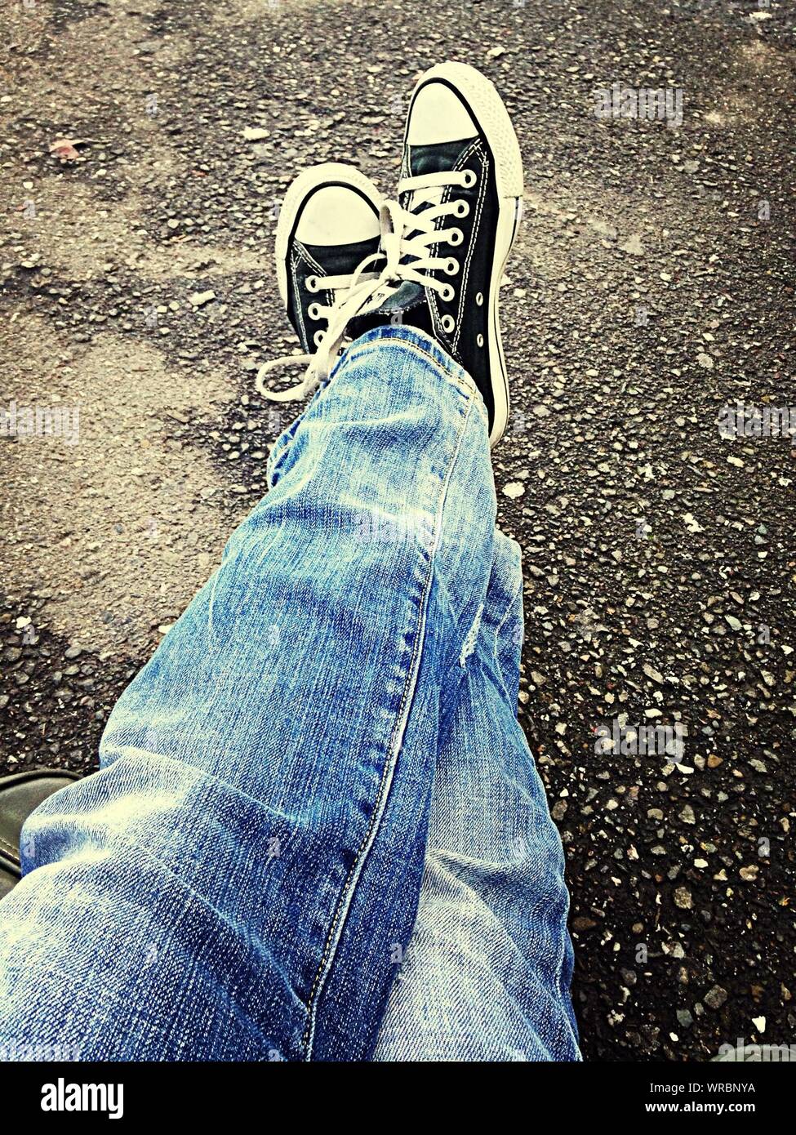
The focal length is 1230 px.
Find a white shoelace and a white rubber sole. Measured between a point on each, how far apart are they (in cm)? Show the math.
White shoelace: pixel (383, 284), depth ~ 76.5 cm
White rubber sole: pixel (507, 195), depth ~ 79.2 cm
Gap across the image ~ 10.2 cm
Depth gap = 79.2 - 76.5 = 2.7 cm
Total distance = sqrt(gap across the image**2 + depth gap**2) = sqrt(10.2**2 + 2.7**2) = 10.6 cm
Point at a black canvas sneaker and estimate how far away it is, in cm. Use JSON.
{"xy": [459, 223], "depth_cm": 79.2}
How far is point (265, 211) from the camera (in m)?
0.925
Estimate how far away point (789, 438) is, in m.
0.822
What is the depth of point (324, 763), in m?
0.520
